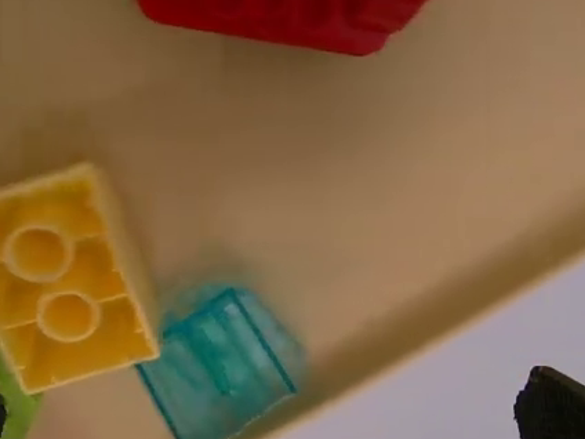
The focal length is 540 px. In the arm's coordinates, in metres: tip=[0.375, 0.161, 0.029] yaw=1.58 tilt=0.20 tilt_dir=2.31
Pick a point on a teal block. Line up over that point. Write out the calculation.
Teal block: pixel (221, 370)
Spot straight below the gripper: (232, 289)
Gap right in the picture ~ -0.003 m
Gap up in the picture ~ -0.019 m
Picture right, in the arm's axes = (cos(yaw), sin(yaw)) = (cos(1.58), sin(1.58)) = (-0.009, 1.000)
Picture up, in the arm's axes = (-sin(yaw), cos(yaw)) = (-1.000, -0.009)
Move = gap right * picture right + gap up * picture up = -0.003 * (-0.009, 1.000) + (-0.019) * (-1.000, -0.009) = (0.019, -0.003) m
Target = tip + move = (0.375, 0.161) + (0.019, -0.003) = (0.394, 0.158) m
Length of the move = sqrt(0.019**2 + (-0.003)**2) = 0.019 m
Lined up before the move (within 0.02 m)? 0.019 < 0.02, so yes
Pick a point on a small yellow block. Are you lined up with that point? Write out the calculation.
Small yellow block: pixel (43, 269)
Spot straight below the gripper: (232, 289)
Gap right in the picture ~ -0.040 m
Gap up in the picture ~ 0.014 m
Picture right, in the arm's axes = (cos(yaw), sin(yaw)) = (cos(1.58), sin(1.58)) = (-0.009, 1.000)
Picture up, in the arm's axes = (-sin(yaw), cos(yaw)) = (-1.000, -0.009)
Move = gap right * picture right + gap up * picture up = -0.040 * (-0.009, 1.000) + 0.014 * (-1.000, -0.009) = (-0.014, -0.040) m
Target = tip + move = (0.375, 0.161) + (-0.014, -0.040) = (0.361, 0.121) m
Length of the move = sqrt((-0.014)**2 + (-0.040)**2) = 0.042 m
Lined up (within 0.02 m)? 0.042 >= 0.02, so no
